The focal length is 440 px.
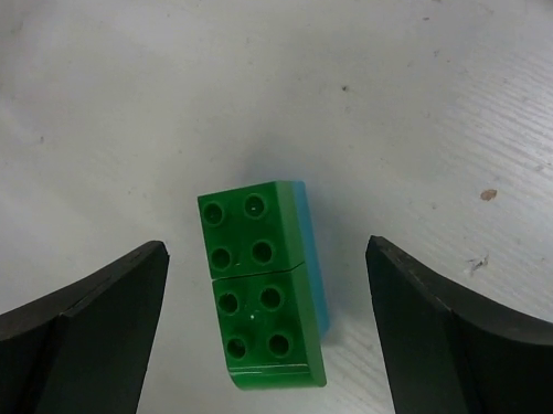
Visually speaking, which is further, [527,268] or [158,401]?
[158,401]

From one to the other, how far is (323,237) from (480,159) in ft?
0.226

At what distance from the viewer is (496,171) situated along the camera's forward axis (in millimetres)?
163

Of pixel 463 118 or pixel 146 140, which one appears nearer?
pixel 463 118

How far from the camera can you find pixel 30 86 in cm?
23.1

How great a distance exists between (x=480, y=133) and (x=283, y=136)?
0.079m

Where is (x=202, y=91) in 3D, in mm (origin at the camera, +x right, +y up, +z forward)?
(-34, 53, 199)

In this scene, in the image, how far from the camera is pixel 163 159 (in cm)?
20.7

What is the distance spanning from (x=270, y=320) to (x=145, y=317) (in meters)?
0.044

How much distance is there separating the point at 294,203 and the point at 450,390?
0.312 ft

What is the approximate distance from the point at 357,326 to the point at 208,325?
0.226 feet

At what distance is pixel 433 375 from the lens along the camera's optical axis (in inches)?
3.44

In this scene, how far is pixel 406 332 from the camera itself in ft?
0.345

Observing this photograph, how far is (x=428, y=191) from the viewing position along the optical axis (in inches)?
6.72

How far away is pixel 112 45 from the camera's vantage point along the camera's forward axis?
0.699ft

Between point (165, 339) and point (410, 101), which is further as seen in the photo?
point (165, 339)

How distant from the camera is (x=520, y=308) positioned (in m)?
0.163

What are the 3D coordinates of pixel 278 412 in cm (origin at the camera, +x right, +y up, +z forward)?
(0.1, -9.1, 19.5)

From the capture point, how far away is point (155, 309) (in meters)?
0.139

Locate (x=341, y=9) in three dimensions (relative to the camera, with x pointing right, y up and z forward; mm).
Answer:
(27, 82, 177)

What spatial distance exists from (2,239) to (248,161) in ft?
0.499

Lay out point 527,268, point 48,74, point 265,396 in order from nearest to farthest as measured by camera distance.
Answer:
point 527,268
point 265,396
point 48,74

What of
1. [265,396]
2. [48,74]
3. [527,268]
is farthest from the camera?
[48,74]
